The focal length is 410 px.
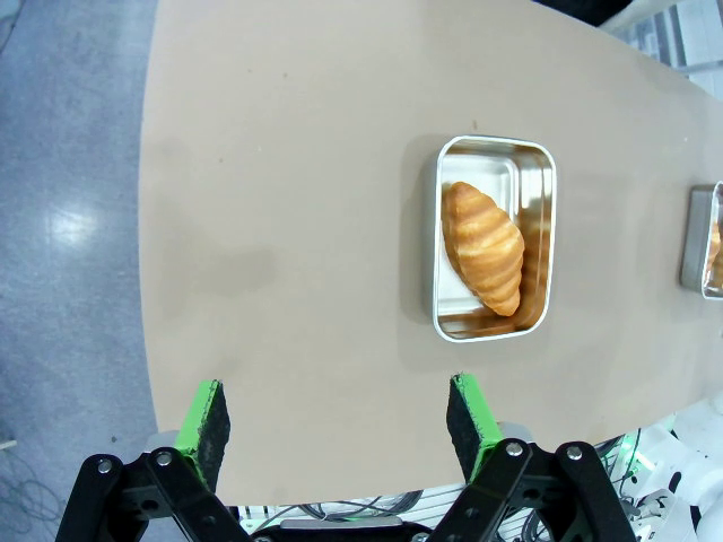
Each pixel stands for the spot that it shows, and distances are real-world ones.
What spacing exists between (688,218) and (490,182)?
39.6 centimetres

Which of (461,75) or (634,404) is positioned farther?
(634,404)

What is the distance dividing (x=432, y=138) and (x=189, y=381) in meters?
0.34

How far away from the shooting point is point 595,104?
1.361 feet

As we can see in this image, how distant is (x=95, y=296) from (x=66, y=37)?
909 mm

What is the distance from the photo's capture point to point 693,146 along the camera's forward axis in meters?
0.47

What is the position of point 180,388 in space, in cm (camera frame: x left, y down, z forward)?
(17.5, 11.0, 38.0)

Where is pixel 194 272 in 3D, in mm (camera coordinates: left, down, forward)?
(147, -7, 362)

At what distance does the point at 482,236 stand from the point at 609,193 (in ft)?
0.76

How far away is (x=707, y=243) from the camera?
17.34 inches

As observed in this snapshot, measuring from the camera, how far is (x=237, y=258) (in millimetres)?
368

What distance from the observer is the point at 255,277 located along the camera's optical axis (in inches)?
14.76

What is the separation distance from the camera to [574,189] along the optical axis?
1.409ft

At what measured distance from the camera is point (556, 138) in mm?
411

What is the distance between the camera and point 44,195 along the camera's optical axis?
106.8 centimetres

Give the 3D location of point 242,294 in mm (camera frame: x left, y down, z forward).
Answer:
(104, 14, 375)

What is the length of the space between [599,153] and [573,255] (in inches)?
5.31

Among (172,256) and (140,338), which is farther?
(140,338)

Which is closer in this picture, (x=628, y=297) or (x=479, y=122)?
(x=479, y=122)

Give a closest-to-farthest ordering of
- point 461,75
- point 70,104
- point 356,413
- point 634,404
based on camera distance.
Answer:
point 461,75, point 356,413, point 634,404, point 70,104

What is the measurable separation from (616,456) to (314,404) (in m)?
0.80

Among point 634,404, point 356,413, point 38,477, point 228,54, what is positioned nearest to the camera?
point 228,54

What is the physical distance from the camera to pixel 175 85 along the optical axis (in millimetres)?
323
